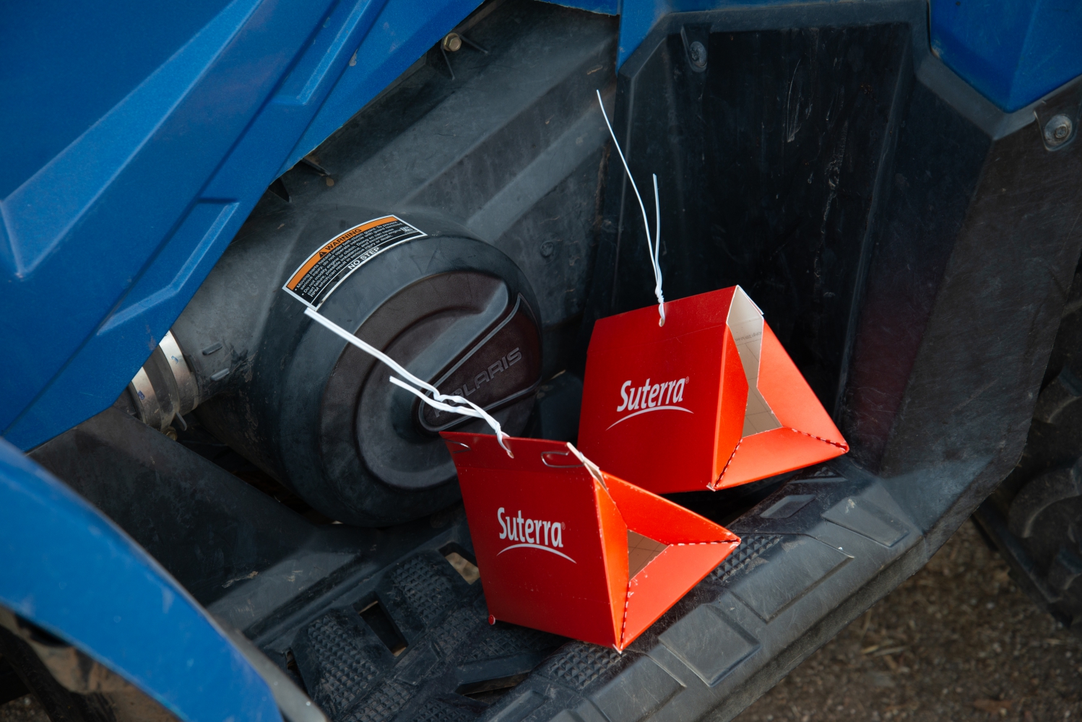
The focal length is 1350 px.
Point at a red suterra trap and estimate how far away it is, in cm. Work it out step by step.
Pixel: (576, 541)
Edges: (459, 482), (686, 590)
Size in pixels = √((686 − 459)² + (590 − 482)²) = 251 px
Actual size ≈ 14.0 cm
Depth = focal length × actual size / size in pixels = 1350 × 14.0 / 251 = 75.3 cm
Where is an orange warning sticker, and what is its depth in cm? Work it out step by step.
Pixel: (347, 258)
Edges: (289, 293), (404, 221)
Size in pixels = √((404 − 289)² + (293 − 221)²) = 136 px
Actual size ≈ 8.0 cm
Depth = focal length × actual size / size in pixels = 1350 × 8.0 / 136 = 79.4 cm
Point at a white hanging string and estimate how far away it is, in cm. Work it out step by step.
Pixel: (645, 221)
Edges: (599, 91), (664, 322)
Size in pixels = √((664 − 599)² + (322 − 91)²) = 240 px
Actual size ≈ 15.9 cm
Depth = focal length × actual size / size in pixels = 1350 × 15.9 / 240 = 89.4 cm
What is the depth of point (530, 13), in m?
0.889
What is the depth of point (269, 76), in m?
0.732
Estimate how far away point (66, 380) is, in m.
0.712
